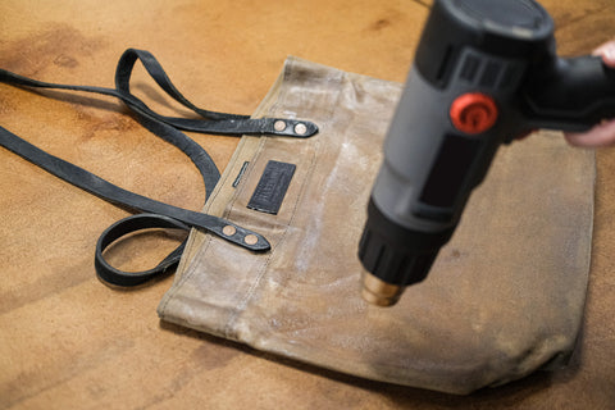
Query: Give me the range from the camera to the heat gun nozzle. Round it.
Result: The heat gun nozzle lies at roughly 0.69 m from the camera.
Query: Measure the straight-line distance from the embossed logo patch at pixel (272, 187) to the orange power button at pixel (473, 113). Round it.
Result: Measured in 3D, the distance from the embossed logo patch at pixel (272, 187) to the orange power button at pixel (473, 113) is 0.34 m.
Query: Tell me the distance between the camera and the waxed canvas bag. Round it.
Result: From where the picture was taken, the waxed canvas bag is about 0.81 m away.
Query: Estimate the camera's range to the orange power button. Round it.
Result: The photo places the orange power button at a depth of 0.58 m.
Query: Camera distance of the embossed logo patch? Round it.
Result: The range from the camera to the embossed logo patch is 0.88 m.
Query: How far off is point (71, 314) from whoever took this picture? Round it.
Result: Seen from the camera, point (71, 314) lies at a depth of 0.80 m.
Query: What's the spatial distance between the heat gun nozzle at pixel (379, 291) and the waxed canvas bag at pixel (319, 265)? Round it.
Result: distance from the heat gun nozzle at pixel (379, 291) to the waxed canvas bag at pixel (319, 265) is roughly 0.13 m
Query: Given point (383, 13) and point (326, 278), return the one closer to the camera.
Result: Point (383, 13) and point (326, 278) differ in depth, and the closer of them is point (326, 278).
